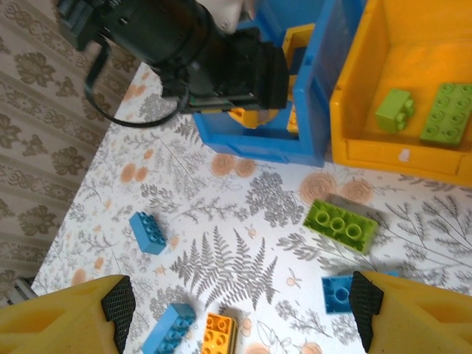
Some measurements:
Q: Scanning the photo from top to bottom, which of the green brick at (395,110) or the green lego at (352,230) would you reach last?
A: the green lego
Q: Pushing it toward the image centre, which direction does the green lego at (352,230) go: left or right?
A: left
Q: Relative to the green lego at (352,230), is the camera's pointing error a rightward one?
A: no
